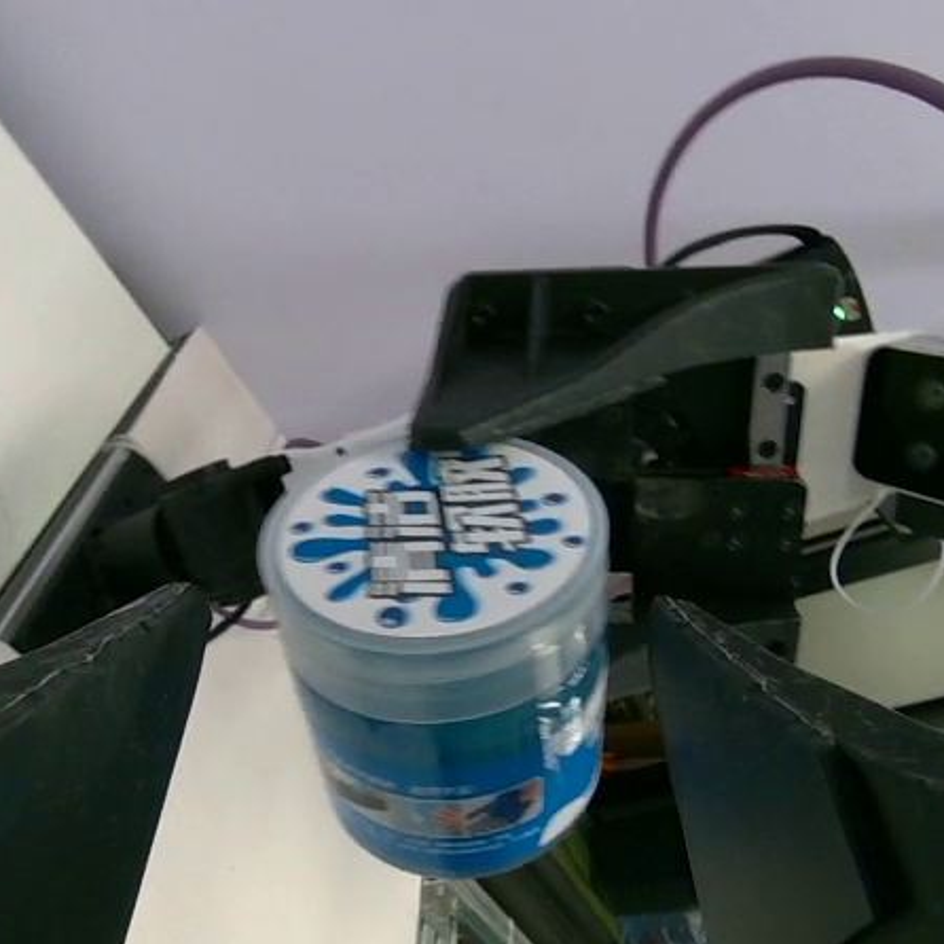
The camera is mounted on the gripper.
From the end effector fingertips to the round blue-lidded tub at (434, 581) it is 1 centimeter.
